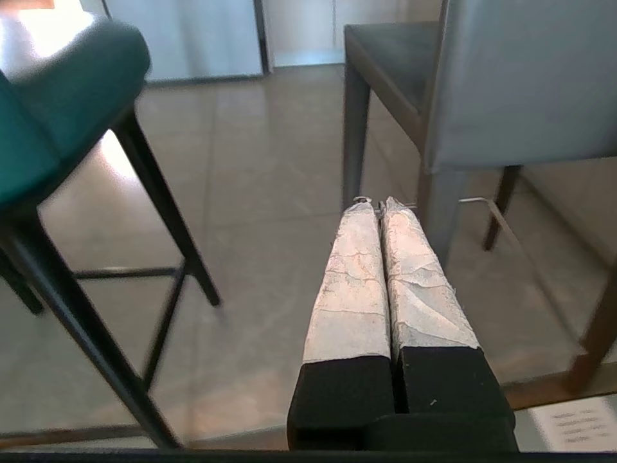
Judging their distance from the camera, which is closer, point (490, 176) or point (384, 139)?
point (490, 176)

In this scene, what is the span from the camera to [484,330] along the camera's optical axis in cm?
88.3

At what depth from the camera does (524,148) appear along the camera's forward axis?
405mm

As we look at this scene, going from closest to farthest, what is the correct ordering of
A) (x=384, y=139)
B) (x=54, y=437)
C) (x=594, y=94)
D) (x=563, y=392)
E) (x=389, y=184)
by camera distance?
(x=594, y=94)
(x=54, y=437)
(x=563, y=392)
(x=389, y=184)
(x=384, y=139)

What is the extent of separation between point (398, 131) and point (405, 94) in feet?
3.892

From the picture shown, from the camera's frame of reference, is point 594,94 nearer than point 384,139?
Yes

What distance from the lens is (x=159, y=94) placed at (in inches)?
76.60

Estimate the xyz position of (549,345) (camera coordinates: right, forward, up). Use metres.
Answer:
(0.516, 0.842, -0.243)

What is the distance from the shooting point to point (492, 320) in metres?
0.901

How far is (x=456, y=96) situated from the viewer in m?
0.366

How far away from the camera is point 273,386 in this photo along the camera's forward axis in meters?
0.814

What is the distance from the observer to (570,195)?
1032 mm

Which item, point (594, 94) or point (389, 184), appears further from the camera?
point (389, 184)

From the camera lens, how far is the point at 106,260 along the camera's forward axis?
3.683 ft

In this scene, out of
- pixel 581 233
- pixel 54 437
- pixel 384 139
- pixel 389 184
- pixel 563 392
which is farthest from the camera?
pixel 384 139

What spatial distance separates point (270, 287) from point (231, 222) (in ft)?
0.967

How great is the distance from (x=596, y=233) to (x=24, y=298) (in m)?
1.314

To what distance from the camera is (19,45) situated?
45.4cm

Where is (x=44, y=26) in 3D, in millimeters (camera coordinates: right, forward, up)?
(-312, 519, 244)

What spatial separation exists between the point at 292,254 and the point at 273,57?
4.467 feet

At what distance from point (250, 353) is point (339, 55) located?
1726 mm

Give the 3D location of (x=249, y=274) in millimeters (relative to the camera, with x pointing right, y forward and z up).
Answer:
(-142, 1052, -108)
